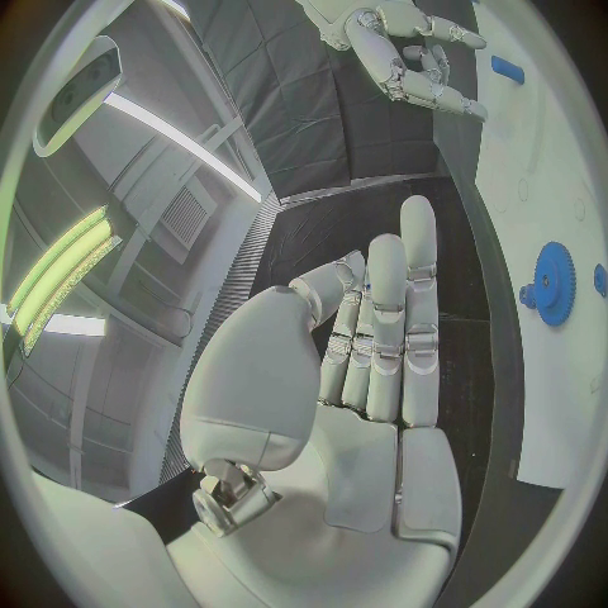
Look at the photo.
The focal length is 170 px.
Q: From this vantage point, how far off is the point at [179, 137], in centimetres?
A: 84.2
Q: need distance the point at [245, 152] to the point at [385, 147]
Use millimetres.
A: 1950
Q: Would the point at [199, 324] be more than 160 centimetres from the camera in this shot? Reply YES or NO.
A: NO.
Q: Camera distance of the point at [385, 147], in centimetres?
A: 83.4
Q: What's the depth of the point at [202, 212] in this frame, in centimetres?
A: 161.5
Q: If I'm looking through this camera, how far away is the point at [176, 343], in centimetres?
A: 119.4
